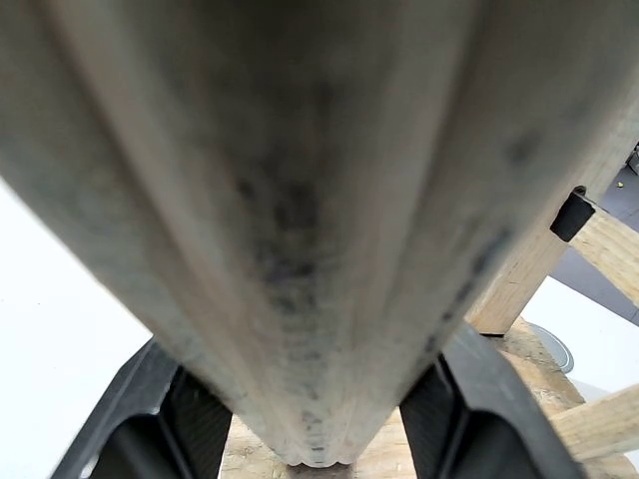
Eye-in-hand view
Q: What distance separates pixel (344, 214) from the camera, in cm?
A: I'd say 4.1 cm.
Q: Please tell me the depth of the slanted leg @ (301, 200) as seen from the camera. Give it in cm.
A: That's 3.9 cm.
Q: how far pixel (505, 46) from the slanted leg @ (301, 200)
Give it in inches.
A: I'd say 1.1 in.
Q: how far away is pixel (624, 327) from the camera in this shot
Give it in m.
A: Estimated at 0.304 m.
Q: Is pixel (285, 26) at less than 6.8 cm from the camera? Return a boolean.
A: true
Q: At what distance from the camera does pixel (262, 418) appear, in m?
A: The camera is 0.074 m from pixel (262, 418).
